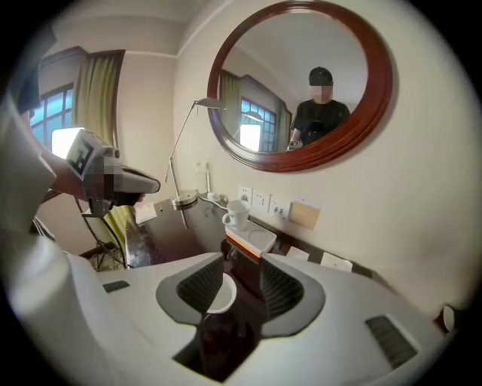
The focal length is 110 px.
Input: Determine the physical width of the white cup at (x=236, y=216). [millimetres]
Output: 73 mm
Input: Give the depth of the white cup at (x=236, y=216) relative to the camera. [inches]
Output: 14.7 in
